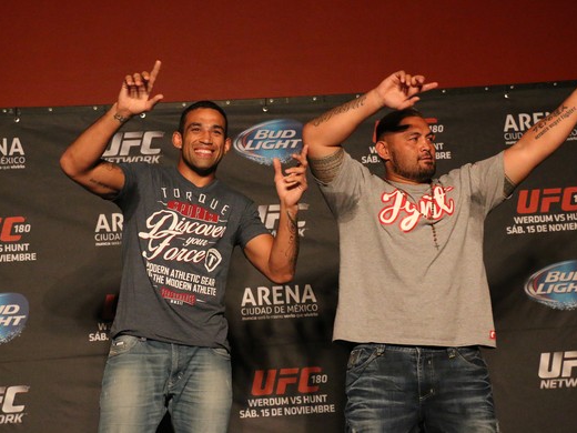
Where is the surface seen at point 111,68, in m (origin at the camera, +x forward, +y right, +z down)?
(3.59, -0.83, -0.69)

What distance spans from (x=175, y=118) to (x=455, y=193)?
149cm

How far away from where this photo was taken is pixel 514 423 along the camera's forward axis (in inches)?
136

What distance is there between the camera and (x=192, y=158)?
2.63 m

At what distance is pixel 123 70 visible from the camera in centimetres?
359

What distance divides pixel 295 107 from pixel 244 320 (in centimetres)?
101

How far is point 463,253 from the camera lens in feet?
8.09

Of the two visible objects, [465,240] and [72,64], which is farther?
[72,64]

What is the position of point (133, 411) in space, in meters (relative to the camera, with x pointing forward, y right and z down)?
(2.29, -0.46, 0.58)

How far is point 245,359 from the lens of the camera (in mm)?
3401

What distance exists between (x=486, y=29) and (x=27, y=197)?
2322 mm

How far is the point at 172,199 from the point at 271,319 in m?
1.06

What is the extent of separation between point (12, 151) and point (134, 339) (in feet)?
4.89

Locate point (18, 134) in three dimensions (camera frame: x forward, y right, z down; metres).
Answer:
(3.45, -1.22, -0.37)

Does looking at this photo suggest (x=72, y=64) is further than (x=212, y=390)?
Yes

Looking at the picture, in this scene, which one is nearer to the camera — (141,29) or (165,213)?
(165,213)

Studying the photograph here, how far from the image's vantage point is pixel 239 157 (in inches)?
140

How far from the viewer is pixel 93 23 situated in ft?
11.8

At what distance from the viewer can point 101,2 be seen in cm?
362

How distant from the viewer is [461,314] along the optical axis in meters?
2.39

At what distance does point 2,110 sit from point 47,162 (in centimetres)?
31
